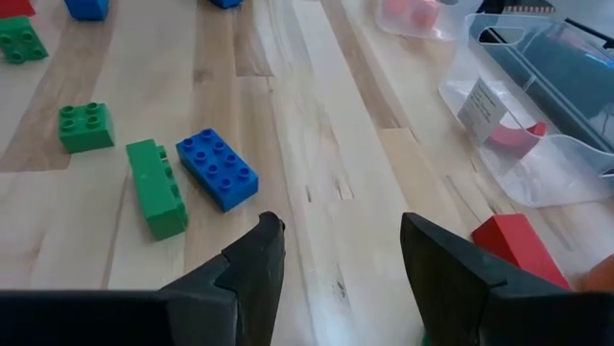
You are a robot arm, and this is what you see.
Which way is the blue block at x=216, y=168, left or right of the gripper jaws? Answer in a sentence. To grasp the blue block at x=216, y=168, the jaws have to slide left.
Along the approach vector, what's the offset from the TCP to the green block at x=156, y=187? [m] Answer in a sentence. For the fingertips to be even with the green block at x=156, y=187, the arm must advance 0.090 m.
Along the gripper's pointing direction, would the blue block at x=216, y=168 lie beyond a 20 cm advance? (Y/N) N.
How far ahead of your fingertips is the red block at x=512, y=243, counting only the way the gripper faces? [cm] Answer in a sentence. To be level with the red block at x=512, y=243, the gripper must still advance 9.2 cm.
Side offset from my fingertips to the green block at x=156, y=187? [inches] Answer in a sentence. The side offset from the fingertips to the green block at x=156, y=187 works out to 4.4 in to the left.
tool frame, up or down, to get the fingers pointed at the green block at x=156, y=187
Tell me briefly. Move the gripper down.
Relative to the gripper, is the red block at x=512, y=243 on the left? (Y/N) N.
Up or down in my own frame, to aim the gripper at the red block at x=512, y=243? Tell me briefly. Shift down.
